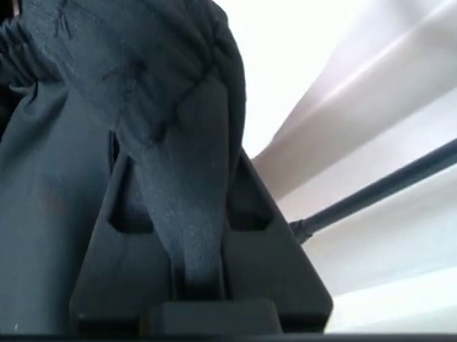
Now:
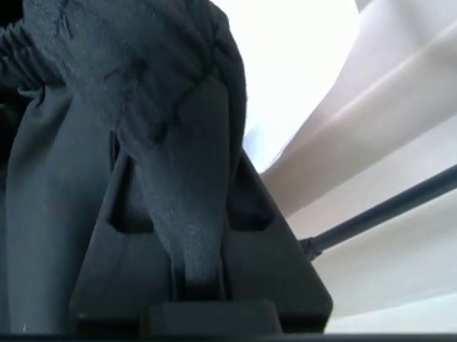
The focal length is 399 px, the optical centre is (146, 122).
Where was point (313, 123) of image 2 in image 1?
[306, 103]
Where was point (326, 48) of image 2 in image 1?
[318, 26]
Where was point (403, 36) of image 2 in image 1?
[396, 13]
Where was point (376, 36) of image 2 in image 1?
[369, 13]
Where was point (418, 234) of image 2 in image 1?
[410, 213]
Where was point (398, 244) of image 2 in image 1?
[390, 223]
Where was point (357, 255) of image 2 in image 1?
[349, 235]
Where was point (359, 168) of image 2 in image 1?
[352, 148]
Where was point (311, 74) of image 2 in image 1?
[303, 53]
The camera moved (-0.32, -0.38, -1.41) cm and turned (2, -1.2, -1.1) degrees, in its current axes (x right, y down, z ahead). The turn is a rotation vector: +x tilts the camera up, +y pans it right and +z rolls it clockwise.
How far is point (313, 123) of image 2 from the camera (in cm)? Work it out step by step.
Same point in image 1: (306, 103)
Lens distortion: small
With the camera's turn undone = (306, 103) rotated by (-2, 1.2, 1.1) degrees = (316, 120)
Parallax in x = 316 − 313 = 3 px, too small to triangulate
Depth ≈ 80.9 cm
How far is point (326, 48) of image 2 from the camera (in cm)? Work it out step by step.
Same point in image 1: (318, 26)
Lens distortion: small
With the camera's turn undone = (318, 26) rotated by (-2, 1.2, 1.1) degrees = (328, 43)
Parallax in y = 43 − 48 = -5 px, too small to triangulate
Depth ≈ 57.6 cm
